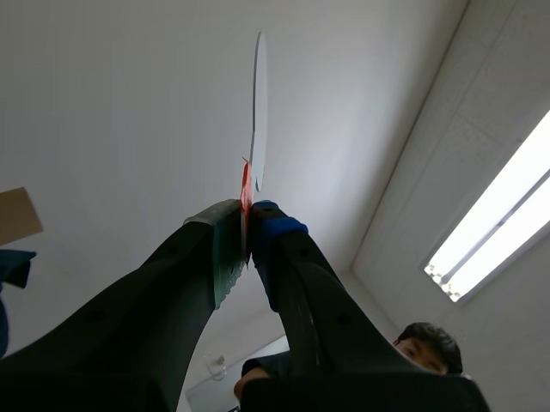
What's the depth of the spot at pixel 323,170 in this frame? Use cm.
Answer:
That's 156.7 centimeters.
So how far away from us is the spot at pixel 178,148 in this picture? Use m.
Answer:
Its depth is about 1.087 meters.
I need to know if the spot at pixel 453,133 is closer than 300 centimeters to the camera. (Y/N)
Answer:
Y.
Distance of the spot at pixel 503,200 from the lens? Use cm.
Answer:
135.5 centimeters.
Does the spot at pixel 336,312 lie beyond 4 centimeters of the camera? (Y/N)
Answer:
Y.
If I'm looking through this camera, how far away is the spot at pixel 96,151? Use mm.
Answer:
The depth is 952 millimeters.
